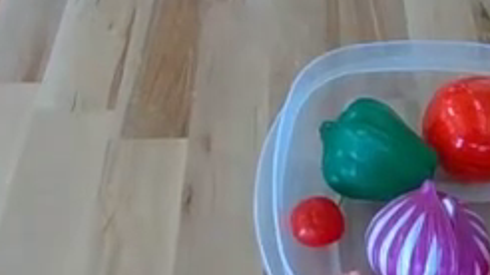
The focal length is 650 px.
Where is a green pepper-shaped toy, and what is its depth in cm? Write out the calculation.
Pixel: (373, 148)
Edge pixels: (336, 190), (404, 122)
Span in pixels = √((404 - 336)² + (190 - 122)²) = 96 px
Actual span ≈ 4.7 cm
Depth = focal length · actual span / span in pixels = 650 · 4.7 / 96 = 31.8 cm
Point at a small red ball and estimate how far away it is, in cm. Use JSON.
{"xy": [315, 222], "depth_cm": 31.6}
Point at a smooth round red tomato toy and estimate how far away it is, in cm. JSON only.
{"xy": [479, 124], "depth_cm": 31.0}
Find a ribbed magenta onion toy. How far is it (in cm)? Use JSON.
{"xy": [429, 240], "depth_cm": 28.2}
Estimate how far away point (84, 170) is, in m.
0.350
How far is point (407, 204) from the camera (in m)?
0.292
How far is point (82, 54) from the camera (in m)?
0.395
